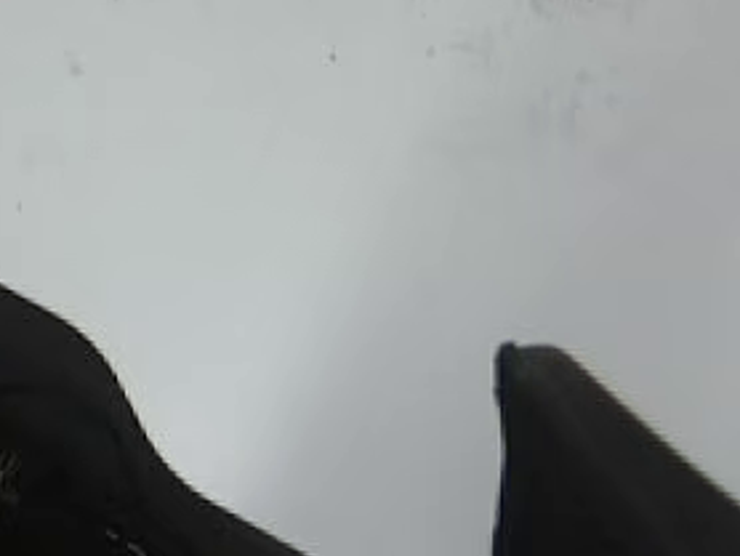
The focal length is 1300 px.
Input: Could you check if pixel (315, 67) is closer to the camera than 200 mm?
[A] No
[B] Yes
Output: [A] No
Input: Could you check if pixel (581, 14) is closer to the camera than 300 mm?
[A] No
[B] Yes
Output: [A] No
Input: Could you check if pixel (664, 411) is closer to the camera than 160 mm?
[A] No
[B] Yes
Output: [A] No
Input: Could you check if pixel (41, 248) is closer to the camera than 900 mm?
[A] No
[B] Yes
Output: [B] Yes
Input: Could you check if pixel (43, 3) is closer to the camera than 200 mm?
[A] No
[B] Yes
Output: [A] No
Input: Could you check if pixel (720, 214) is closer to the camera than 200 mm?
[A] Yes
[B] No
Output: [B] No
